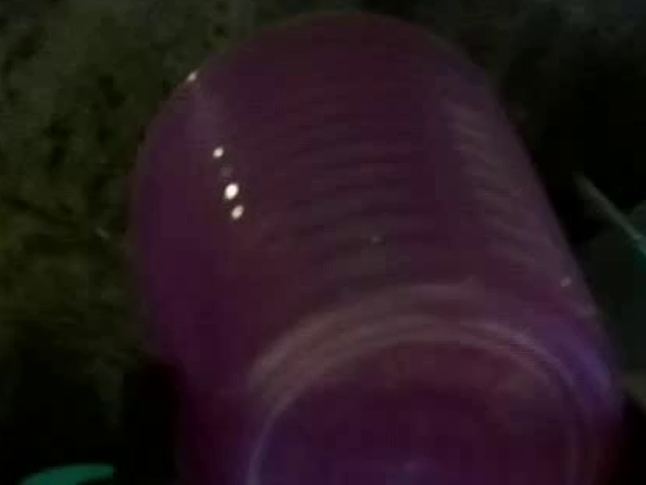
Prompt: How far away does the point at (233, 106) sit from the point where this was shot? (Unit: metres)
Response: 0.176

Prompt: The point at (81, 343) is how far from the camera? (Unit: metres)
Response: 0.348

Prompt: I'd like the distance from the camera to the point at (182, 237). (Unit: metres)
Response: 0.163

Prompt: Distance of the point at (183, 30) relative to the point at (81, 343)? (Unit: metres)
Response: 0.104

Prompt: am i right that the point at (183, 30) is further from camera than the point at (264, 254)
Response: yes

